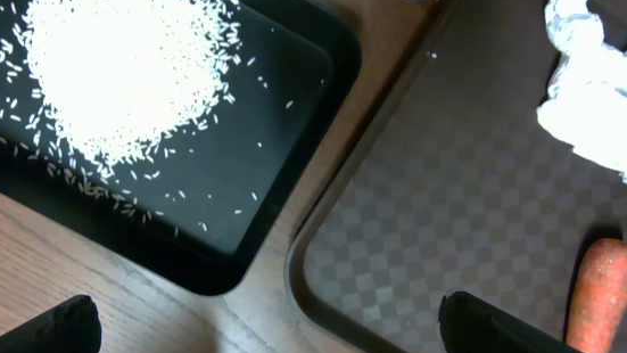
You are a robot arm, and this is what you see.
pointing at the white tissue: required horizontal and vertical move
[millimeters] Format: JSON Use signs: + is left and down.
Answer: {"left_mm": -211, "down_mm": -7}
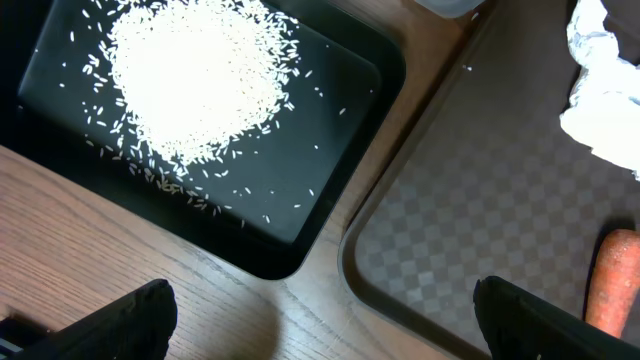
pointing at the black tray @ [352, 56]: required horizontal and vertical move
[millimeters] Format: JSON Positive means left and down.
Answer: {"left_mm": -23, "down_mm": -49}
